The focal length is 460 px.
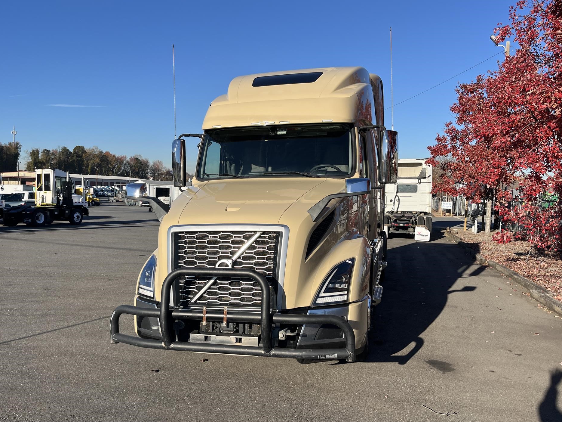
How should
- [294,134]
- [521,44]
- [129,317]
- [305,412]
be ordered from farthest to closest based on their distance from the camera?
[521,44] → [129,317] → [294,134] → [305,412]

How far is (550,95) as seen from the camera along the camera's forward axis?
694 cm

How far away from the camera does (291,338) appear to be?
13.1 ft

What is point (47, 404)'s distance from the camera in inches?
154

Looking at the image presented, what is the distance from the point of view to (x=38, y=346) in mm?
5437

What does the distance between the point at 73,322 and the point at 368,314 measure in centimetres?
432

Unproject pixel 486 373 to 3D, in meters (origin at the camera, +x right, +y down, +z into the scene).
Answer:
(2.14, 1.69, 4.79)

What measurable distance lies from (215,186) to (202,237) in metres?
1.24

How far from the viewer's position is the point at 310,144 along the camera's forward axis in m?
5.50

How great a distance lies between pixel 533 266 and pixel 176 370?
981cm

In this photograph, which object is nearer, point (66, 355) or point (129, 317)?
point (66, 355)

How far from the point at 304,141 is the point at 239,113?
2.90 feet

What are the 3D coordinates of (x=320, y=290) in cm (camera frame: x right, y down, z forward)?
(35, 70, 404)

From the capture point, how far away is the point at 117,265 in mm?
11717

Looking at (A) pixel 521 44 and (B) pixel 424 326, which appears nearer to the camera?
(B) pixel 424 326

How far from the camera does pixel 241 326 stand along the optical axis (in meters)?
4.02

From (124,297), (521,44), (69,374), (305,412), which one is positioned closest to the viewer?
(305,412)

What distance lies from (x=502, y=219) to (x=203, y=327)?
31.7 ft

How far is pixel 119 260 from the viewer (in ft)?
41.3

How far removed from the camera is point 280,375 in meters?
4.67

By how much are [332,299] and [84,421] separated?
226cm

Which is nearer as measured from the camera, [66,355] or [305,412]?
[305,412]

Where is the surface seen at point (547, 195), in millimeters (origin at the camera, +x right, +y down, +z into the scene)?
(8061, -477, 13999)
